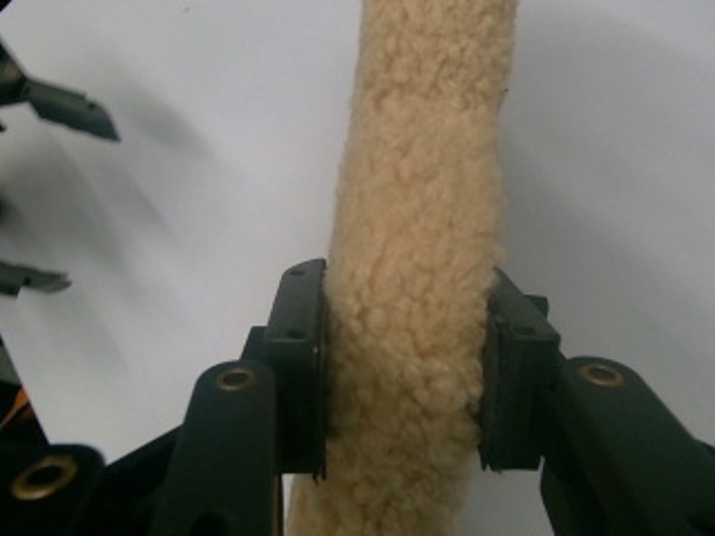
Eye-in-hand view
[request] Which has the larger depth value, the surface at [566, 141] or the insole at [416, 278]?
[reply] the surface at [566, 141]
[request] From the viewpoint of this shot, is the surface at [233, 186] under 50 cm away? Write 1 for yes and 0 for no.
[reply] 1
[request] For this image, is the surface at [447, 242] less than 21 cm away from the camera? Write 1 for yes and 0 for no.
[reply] 1
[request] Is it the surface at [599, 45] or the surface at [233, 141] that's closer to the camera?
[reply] the surface at [599, 45]
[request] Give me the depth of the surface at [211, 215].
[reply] roughly 25.6 cm
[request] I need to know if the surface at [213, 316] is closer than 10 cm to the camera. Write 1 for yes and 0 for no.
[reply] 0
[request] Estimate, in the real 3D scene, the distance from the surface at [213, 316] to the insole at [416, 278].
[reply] roughly 17.7 cm
